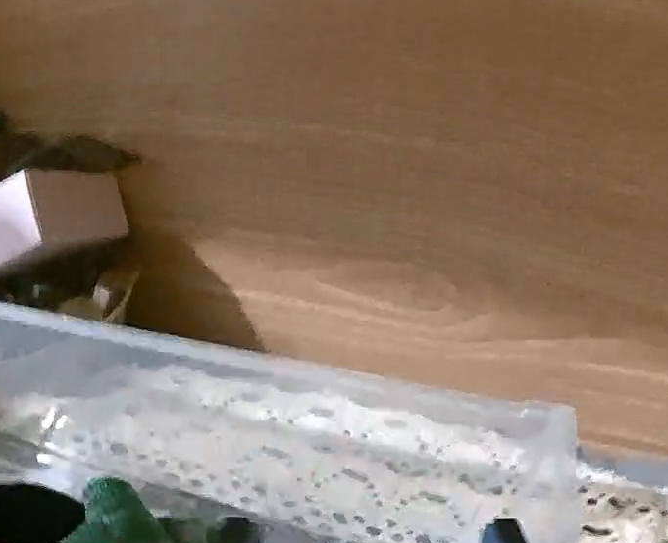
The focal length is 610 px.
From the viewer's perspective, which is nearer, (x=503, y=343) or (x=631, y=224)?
(x=631, y=224)

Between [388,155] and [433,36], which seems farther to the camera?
[388,155]

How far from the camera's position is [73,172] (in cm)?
26.2

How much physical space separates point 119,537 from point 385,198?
0.19 meters

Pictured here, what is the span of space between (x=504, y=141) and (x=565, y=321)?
0.09m

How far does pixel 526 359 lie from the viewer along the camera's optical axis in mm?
278

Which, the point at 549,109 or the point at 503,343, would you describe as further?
the point at 503,343

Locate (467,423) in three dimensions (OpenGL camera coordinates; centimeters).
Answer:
(3.8, -4.3, -16.4)

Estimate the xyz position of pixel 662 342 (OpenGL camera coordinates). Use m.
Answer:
(0.153, -0.028, -0.252)

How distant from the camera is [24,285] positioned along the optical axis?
10.12 inches

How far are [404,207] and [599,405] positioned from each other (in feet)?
0.45

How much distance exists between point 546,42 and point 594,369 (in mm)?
154

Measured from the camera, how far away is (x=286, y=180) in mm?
274

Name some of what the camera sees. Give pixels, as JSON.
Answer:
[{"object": "clear bin", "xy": [228, 369]}]

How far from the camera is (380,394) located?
0.17 metres

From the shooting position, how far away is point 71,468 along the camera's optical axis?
22.2cm

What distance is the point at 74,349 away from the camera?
0.623 ft

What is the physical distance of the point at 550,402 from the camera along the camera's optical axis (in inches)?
11.14
